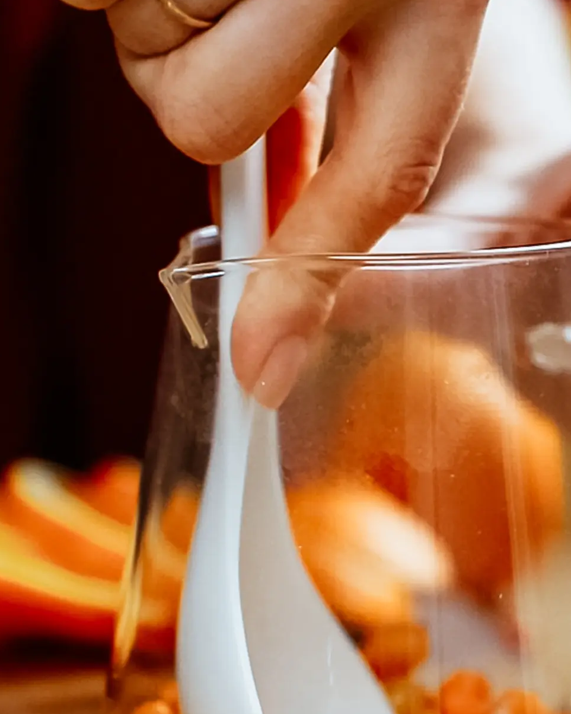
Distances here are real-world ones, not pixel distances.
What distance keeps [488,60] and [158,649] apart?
40 cm

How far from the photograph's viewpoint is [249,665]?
295 millimetres

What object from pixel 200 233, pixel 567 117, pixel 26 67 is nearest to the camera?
pixel 200 233

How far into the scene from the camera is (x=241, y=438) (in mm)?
307

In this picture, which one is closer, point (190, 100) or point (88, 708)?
point (190, 100)

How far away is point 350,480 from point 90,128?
1.79 feet

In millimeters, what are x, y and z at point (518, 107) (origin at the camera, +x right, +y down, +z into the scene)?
(98, -104, 596)

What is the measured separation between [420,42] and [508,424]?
0.08 m

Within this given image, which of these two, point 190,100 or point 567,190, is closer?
point 190,100

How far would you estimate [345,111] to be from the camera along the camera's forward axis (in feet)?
1.00

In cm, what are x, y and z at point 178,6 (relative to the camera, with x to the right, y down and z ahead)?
(-2, -6, 27)

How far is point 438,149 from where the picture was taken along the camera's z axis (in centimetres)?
29

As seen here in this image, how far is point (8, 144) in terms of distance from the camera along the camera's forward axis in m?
0.79

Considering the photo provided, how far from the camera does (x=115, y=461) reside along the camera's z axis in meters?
0.73

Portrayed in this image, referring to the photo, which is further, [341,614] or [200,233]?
[200,233]

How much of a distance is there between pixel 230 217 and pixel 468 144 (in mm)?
268

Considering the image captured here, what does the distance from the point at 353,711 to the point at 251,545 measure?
0.04 metres

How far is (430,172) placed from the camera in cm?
29

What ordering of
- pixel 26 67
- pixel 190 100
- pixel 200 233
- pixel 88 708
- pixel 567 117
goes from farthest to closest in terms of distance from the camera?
pixel 26 67, pixel 567 117, pixel 88 708, pixel 200 233, pixel 190 100

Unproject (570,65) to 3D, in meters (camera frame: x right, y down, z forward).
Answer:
(0.14, -0.15, 0.72)

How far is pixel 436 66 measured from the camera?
282 mm

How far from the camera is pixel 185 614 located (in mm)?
310

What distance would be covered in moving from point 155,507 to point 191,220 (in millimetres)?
485
